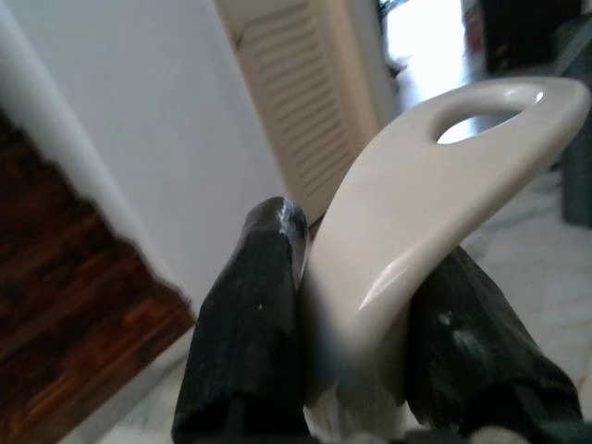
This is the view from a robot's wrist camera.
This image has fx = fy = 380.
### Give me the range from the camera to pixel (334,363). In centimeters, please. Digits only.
6

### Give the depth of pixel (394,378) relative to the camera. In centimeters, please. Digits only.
6

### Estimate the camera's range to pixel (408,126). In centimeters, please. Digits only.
7

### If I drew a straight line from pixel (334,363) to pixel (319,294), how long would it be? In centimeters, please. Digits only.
1

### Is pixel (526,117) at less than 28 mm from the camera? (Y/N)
N

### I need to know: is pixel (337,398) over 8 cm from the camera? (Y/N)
N

